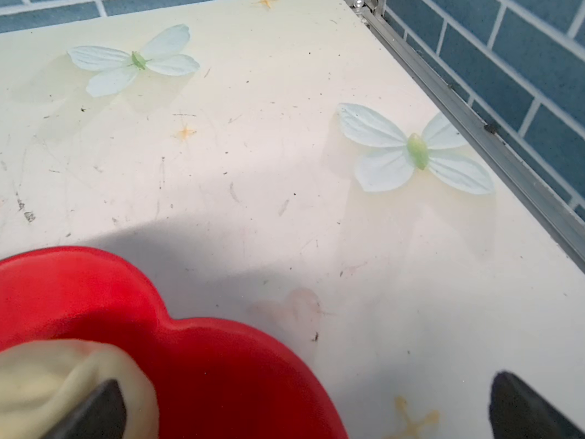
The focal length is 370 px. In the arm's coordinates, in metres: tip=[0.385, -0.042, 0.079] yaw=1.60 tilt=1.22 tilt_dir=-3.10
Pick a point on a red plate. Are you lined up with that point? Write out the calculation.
Red plate: at (273, 421)
Spot straight below the gripper: (299, 416)
Gap right in the picture ≈ -0.008 m
Gap up in the picture ≈ 0.000 m
Picture right, in the arm's axes = (cos(yaw), sin(yaw)) = (cos(1.60), sin(1.60)) = (-0.029, 1.000)
Picture up, in the arm's axes = (-sin(yaw), cos(yaw)) = (-1.000, -0.029)
Move = gap right · picture right + gap up · picture up = -0.008 · (-0.029, 1.000) + 0.000 · (-1.000, -0.029) = (0.000, -0.008) m
New position = tip + move = (0.385, -0.042) + (0.000, -0.008) = (0.385, -0.050) m
Distance to move = √(0.000² + (-0.008)²) = 0.008 m
Lined up (within 0.02 m)? 0.008 < 0.02, so yes
